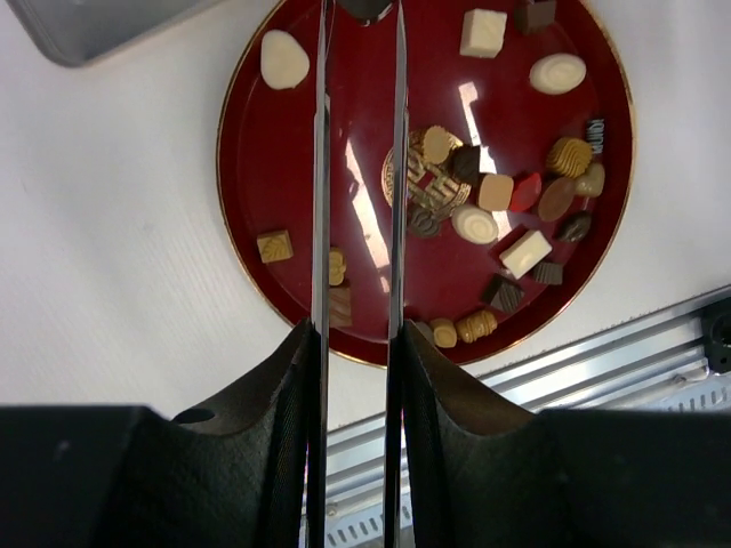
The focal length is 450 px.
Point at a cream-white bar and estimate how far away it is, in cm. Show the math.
Location: (531, 248)
Opposite edges: (507, 267), (544, 238)
Apparent size = √((544 - 507)² + (267 - 238)²) = 47 px
Actual size ≈ 3.6 cm
Distance from the camera = focal length · actual size / apparent size = 450 · 3.6 / 47 = 34.5 cm
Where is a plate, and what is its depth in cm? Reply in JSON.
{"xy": [483, 99], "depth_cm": 32.6}
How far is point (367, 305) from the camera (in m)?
0.36
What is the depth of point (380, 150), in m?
0.33
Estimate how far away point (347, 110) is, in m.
0.32
